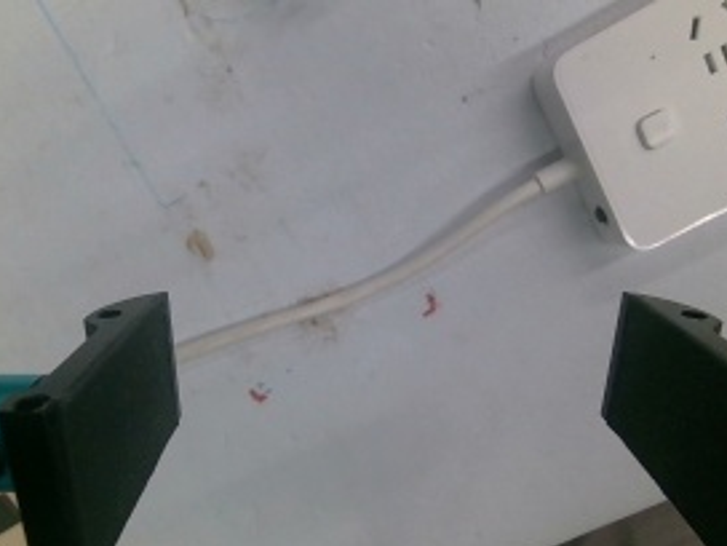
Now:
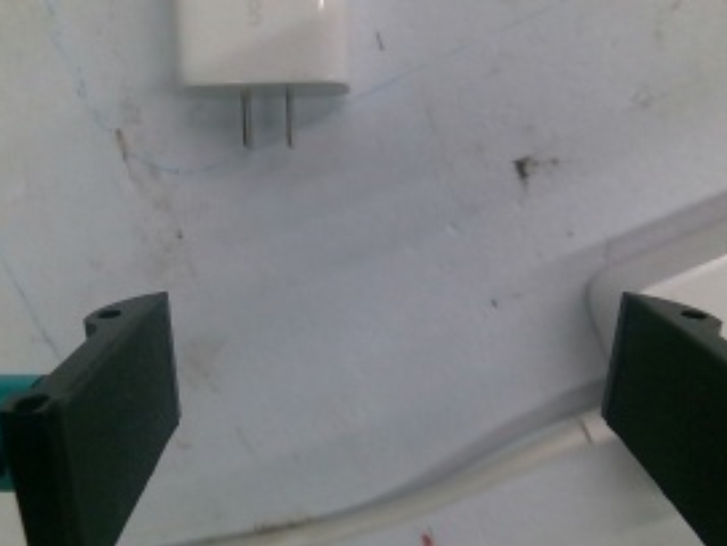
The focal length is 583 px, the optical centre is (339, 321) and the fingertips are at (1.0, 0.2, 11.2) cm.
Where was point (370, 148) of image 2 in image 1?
out of view
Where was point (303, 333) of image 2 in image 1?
[325, 137]
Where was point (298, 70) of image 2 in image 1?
out of view
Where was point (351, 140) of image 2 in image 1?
out of view
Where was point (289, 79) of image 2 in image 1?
out of view
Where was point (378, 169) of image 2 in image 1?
[371, 5]
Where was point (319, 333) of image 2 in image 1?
[337, 136]
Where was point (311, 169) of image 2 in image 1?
[323, 11]
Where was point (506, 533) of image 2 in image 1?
[491, 286]
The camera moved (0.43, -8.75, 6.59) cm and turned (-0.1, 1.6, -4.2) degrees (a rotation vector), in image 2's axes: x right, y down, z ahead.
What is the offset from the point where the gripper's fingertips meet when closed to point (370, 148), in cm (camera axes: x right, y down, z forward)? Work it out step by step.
Same point in image 1: out of view, so can't triangulate
Depth by eye ≈ 18.0 cm
Right of the camera = (x − centre x) × depth / focal length = (370 − 339) × 18.0 / 583 = 1.0 cm
Down from the camera = (y − centre y) × depth / focal length = (148 − 321) × 18.0 / 583 = -5.3 cm
From the fingertips = (right, down, depth) − fingertips = (1.0, -5.3, 18.0) − (1.0, 0.2, 11.2) = (0.0, -5.5, 6.8) cm
Is that point where the fingertips would close? no
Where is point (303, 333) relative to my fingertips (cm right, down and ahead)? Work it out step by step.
Same point in image 1: (325, 137)
Lens distortion: small
With the camera's turn undone = (325, 137) rotated by (0.1, -1.6, 4.2) degrees = (322, 135)
Shift in y = 135 − 333 = -198 px
Pixels from centre = 135 − 321 = -186 px
Depth = (focal length × move down − pixels from centre × move ahead) / shift = (583 × (-8.75) − (-186) × 6.59) / (-198) = (-5101.25 − (-1225.74)) / (-198) = -3875.51 / (-198) = 19.6 cm
Right of the camera = (x − centre x) × depth / focal length = (303 − 339) × 19.6 / 583 = -1.2 cm
Down from the camera = (y − centre y) × depth / focal length = (333 − 321) × 19.6 / 583 = 0.4 cm
From the fingertips = (right, down, depth) − fingertips = (-1.2, 0.4, 19.6) − (1.0, 0.2, 11.2) = (-2.2, 0.2, 8.4) cm
Is that point where the fingertips would close? no
